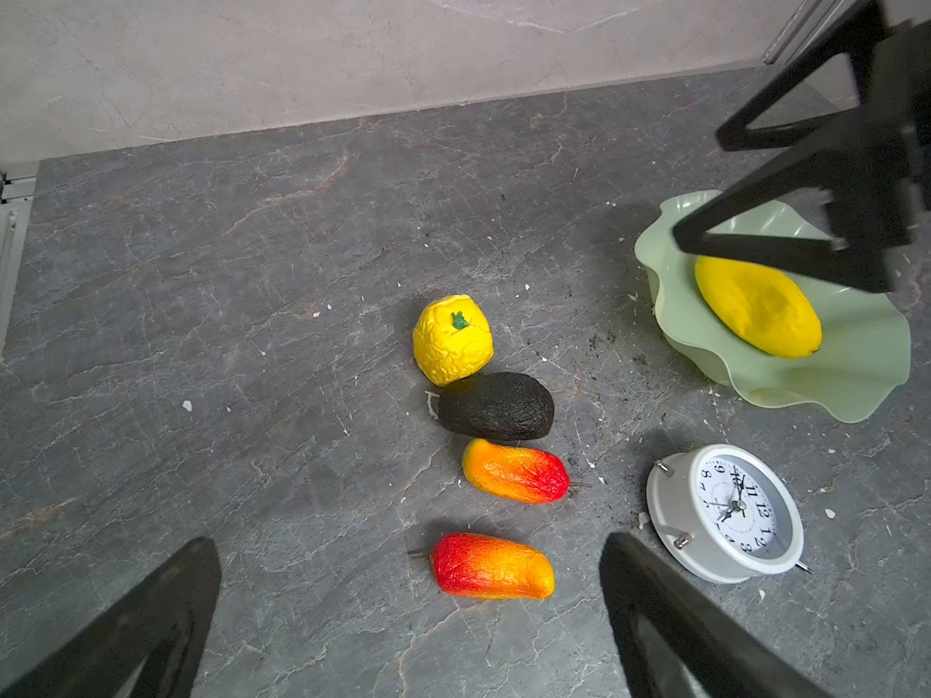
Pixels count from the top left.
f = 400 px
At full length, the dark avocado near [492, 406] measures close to 3.6 inches.
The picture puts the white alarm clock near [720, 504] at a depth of 11.2 inches.
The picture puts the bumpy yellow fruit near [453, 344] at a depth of 12.3 inches.
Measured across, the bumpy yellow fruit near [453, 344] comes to 2.6 inches.
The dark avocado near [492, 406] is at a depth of 12.0 inches.
